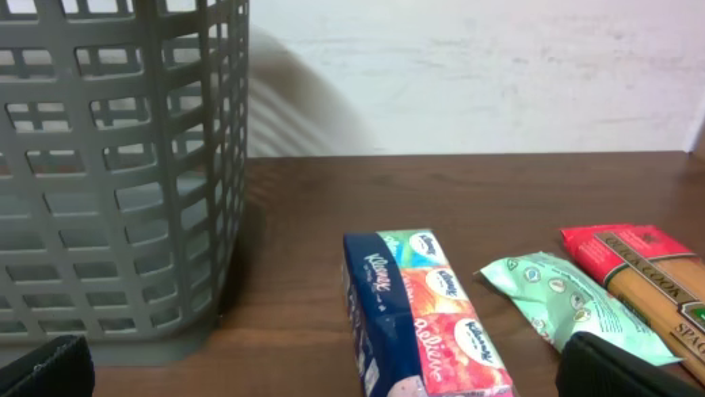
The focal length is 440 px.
**Question:** Depth reading at the point at x=494, y=332 in cm?
**Answer:** 33.6cm

**Question:** What's the distance from my viewpoint to the point at x=309, y=161 in cm?
**Answer:** 60.9cm

**Question:** Which is farther from the spot the photo was taken from, the point at x=483, y=355 or the point at x=636, y=31?
**Answer:** The point at x=636, y=31

**Question:** When you look at this photo, can you tell me which of the two, the point at x=603, y=133 or the point at x=651, y=286, is positioned farther away from the camera that took it?
**Answer:** The point at x=603, y=133

**Question:** Quick one: depth of the point at x=189, y=98 in cm?
**Answer:** 21.9cm

**Question:** how far the point at x=309, y=161 from the point at x=636, y=31
Report lengths in cm.
**Answer:** 45.3cm

**Question:** Quick check: how far is the point at x=603, y=133 from the point at x=651, y=286 in cm?
**Answer:** 36.6cm

